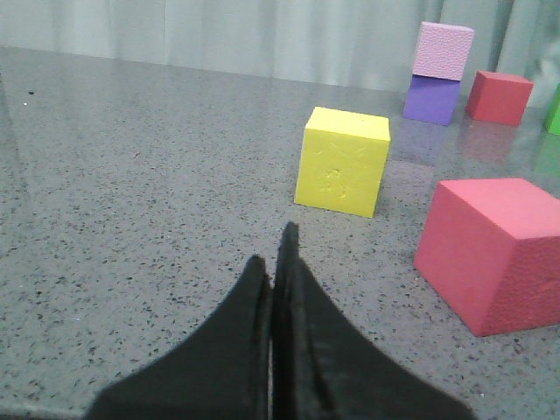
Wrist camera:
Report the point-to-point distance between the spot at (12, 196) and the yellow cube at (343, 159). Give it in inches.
About 9.1 inches
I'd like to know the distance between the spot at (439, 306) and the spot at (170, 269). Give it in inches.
About 6.0 inches
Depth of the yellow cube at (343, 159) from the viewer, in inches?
About 12.0 inches
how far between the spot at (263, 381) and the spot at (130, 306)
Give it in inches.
About 5.8 inches
